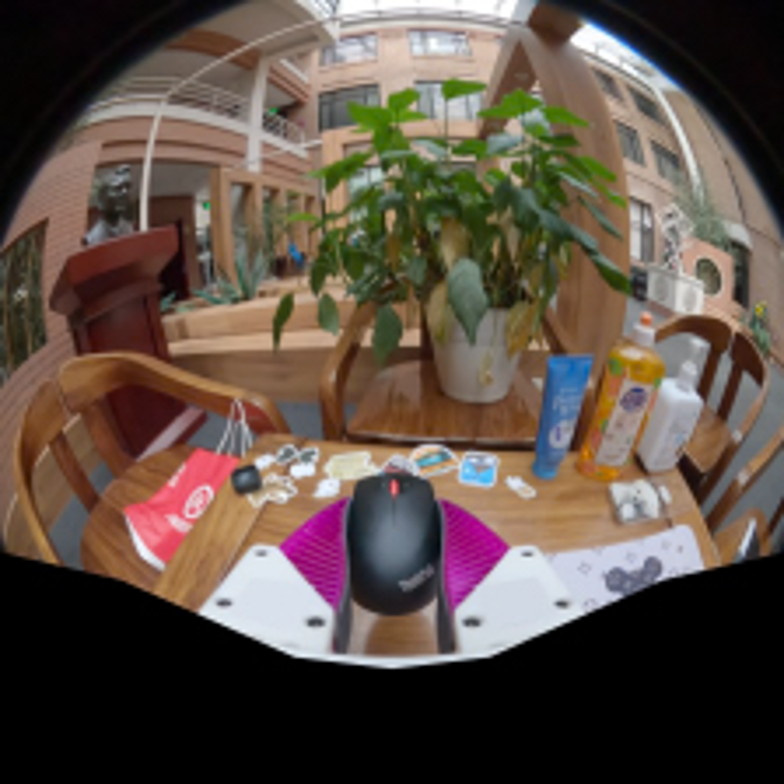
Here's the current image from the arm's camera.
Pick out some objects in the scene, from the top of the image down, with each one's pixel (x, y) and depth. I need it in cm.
1. blue tube: [565, 376]; 29.4 cm
2. orange soap bottle: [631, 379]; 26.3 cm
3. wooden chair: [383, 414]; 80.7 cm
4. sticker: [285, 453]; 41.8 cm
5. sticker: [428, 460]; 40.1 cm
6. sticker: [477, 467]; 38.2 cm
7. sticker: [341, 467]; 39.5 cm
8. sticker: [302, 470]; 38.8 cm
9. sticker: [519, 484]; 34.6 cm
10. sticker: [327, 488]; 36.1 cm
11. red paper bag: [159, 526]; 39.7 cm

